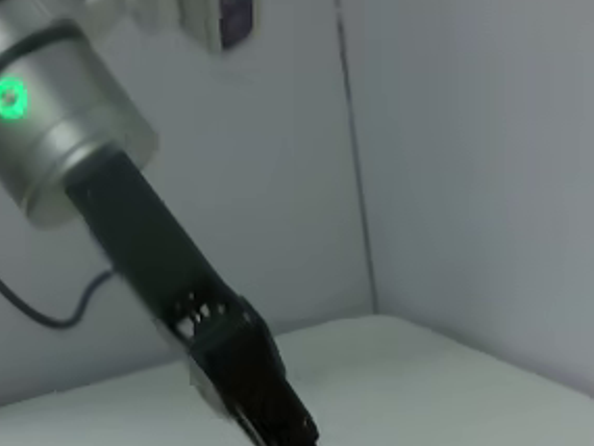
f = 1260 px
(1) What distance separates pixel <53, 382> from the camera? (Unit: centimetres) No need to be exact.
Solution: I'd say 88 centimetres.
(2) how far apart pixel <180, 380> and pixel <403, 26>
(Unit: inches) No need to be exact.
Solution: About 11 inches.
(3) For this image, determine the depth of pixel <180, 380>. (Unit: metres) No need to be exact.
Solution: About 0.86 metres from the camera.
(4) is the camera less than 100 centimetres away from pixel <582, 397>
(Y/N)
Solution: Y.
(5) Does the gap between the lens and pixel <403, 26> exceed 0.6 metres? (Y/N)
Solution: Y.
